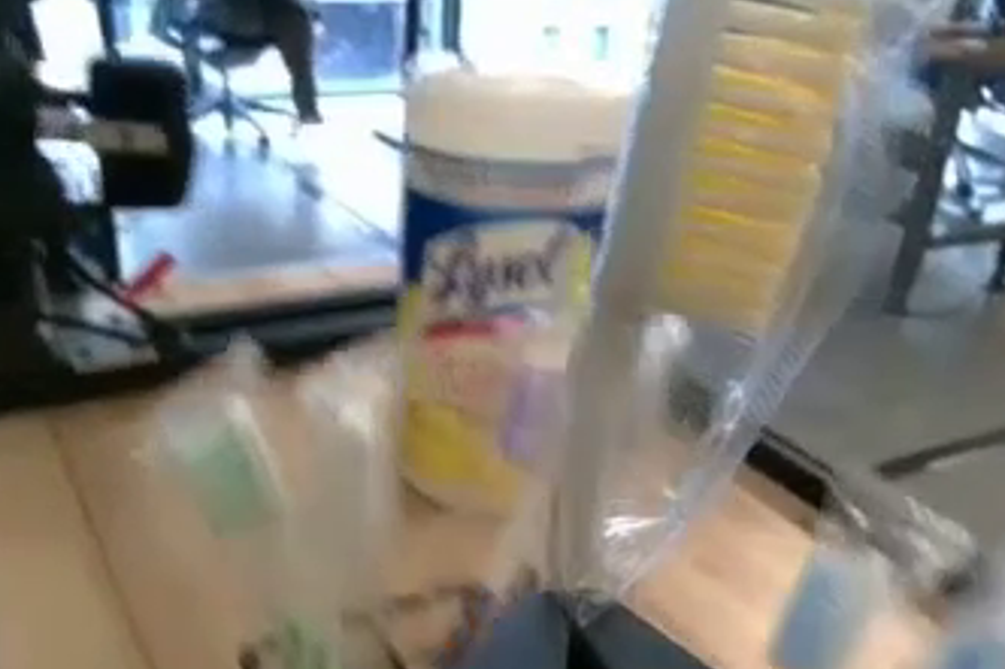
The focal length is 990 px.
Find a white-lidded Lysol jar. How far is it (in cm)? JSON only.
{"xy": [510, 134], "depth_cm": 41.5}
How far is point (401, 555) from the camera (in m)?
0.477
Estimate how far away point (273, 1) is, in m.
3.539
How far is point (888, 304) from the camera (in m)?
3.162
